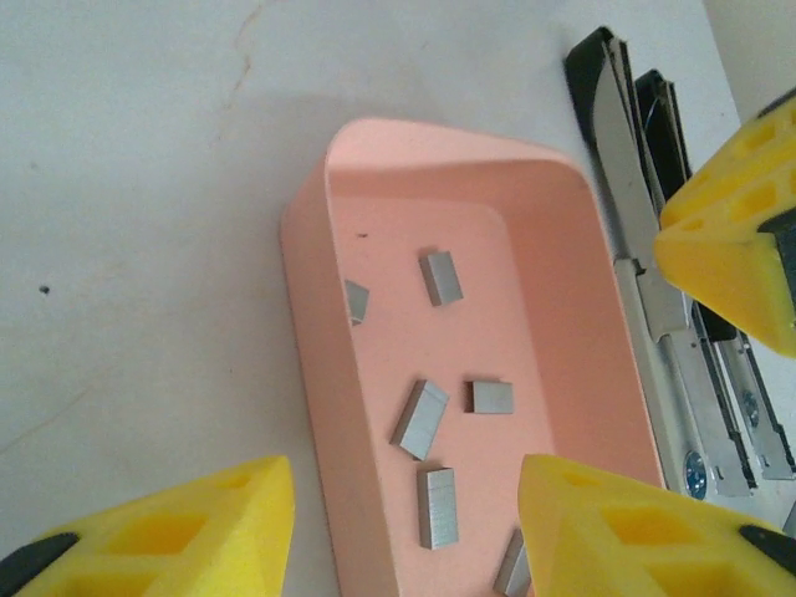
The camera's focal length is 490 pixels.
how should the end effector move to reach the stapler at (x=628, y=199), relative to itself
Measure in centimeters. 13.0 cm to the right / 0.1 cm up / 21.0 cm forward.
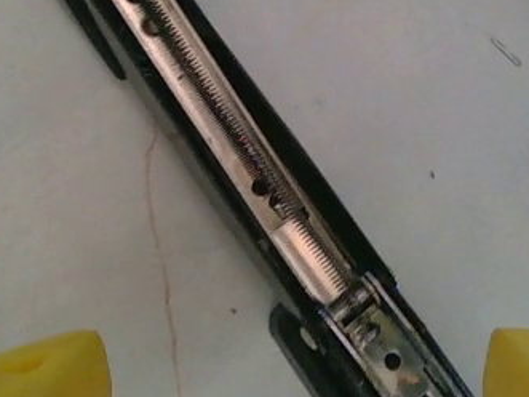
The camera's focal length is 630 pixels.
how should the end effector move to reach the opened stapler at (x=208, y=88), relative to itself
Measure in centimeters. 2.0 cm to the left / 1.6 cm up / 6.7 cm forward.
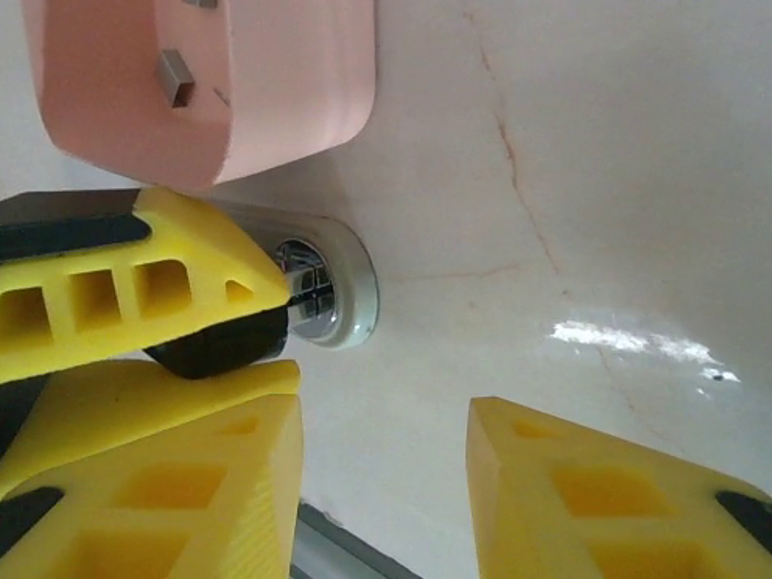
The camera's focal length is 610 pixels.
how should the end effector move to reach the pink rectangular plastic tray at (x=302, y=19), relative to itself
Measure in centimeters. 1.7 cm to the left / 5.0 cm up / 5.7 cm forward.
